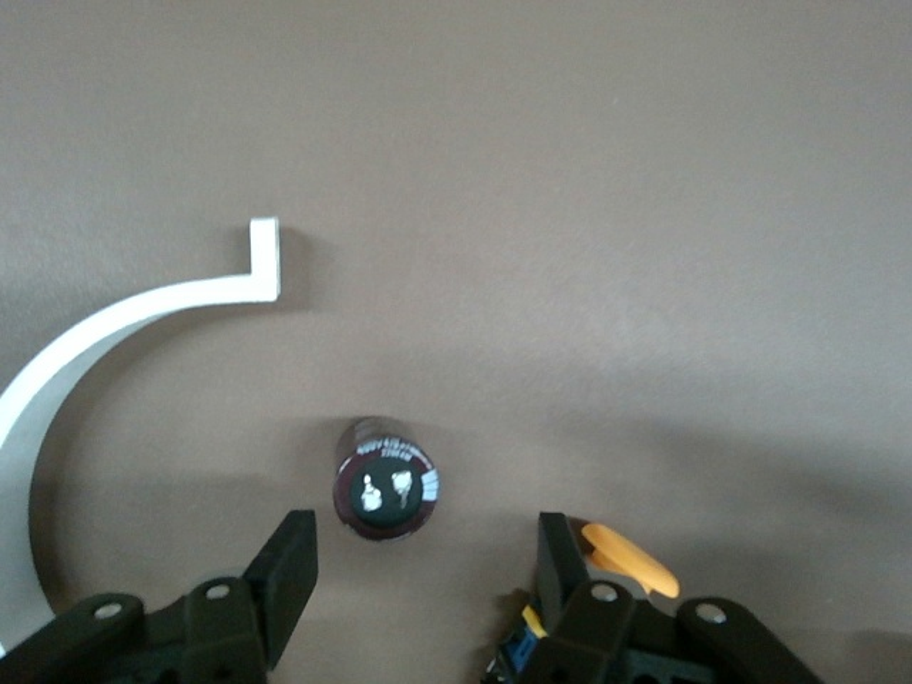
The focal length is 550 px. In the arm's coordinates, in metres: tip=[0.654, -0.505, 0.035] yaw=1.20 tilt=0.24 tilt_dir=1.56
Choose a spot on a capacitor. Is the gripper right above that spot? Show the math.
Capacitor: pixel (388, 483)
Going straight down, the gripper lands at: (409, 518)
Error right in the image ~ -0.012 m
Error up in the image ~ 0.025 m
Image right, in the arm's axes = (cos(yaw), sin(yaw)) = (cos(1.20), sin(1.20)) = (0.362, 0.932)
Image up, in the arm's axes = (-sin(yaw), cos(yaw)) = (-0.932, 0.362)
Move = error right * image right + error up * image up = -0.012 * (0.362, 0.932) + 0.025 * (-0.932, 0.362) = (-0.028, -0.002) m
Target = tip + move = (0.654, -0.505) + (-0.028, -0.002) = (0.626, -0.507) m
Distance to move = sqrt((-0.028)**2 + (-0.002)**2) = 0.028 m
Lined up (within 0.02 m)? 0.028 >= 0.02, so no
